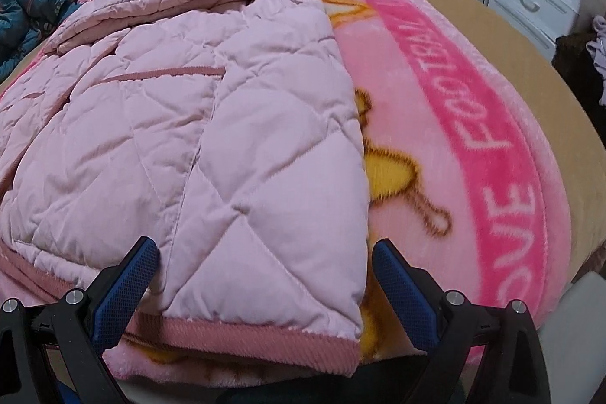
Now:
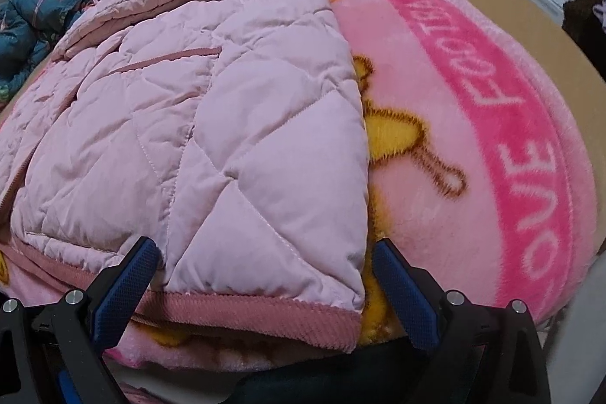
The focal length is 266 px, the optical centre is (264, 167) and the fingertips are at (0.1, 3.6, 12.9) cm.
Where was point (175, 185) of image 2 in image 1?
[179, 212]
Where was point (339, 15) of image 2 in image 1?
[341, 44]
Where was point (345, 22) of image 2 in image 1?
[346, 52]
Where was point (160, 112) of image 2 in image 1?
[163, 134]
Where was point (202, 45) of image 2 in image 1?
[204, 63]
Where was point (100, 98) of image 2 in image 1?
[97, 107]
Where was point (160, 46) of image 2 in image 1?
[160, 57]
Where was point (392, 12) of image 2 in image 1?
[392, 45]
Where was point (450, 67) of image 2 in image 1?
[445, 108]
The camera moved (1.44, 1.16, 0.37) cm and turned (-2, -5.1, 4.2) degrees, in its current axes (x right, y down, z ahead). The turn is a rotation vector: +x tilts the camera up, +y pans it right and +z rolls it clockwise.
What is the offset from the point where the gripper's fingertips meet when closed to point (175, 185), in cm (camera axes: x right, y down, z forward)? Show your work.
Same point in image 1: (179, 212)
Lens distortion: small
Without the rotation = (179, 212) rotated by (2, 5.1, -4.2) degrees = (208, 207)
Shift in x = 208 - 175 = 33 px
Pixels from centre = 208 - 264 = -56 px
Depth = (focal length * move right - pixels from centre * move ahead) / shift = (266 * 1.44 - (-56) * 0.37) / 33 = (383.04 - (-20.72)) / 33 = 403.76 / 33 = 12.2 cm
Right of the camera ~ -4.3 cm
Down from the camera ~ 0.9 cm
Offset = (right, down, depth) - fingertips = (-4.3, 0.9, 12.2) - (0.1, 3.6, 12.9) = (-4.4, -2.7, -0.7) cm
If I closed now, would that point be between the fingertips? no
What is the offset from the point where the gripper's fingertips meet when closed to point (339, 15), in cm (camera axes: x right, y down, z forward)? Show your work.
Same point in image 1: (341, 44)
Lens distortion: too large to triangulate
Estimated depth ~ 22.5 cm
Right of the camera ~ 7.4 cm
Down from the camera ~ -15.0 cm
Offset = (right, down, depth) - fingertips = (7.4, -15.0, 22.5) - (0.1, 3.6, 12.9) = (7.3, -18.6, 9.6) cm
If I closed now, would that point be between the fingertips? no
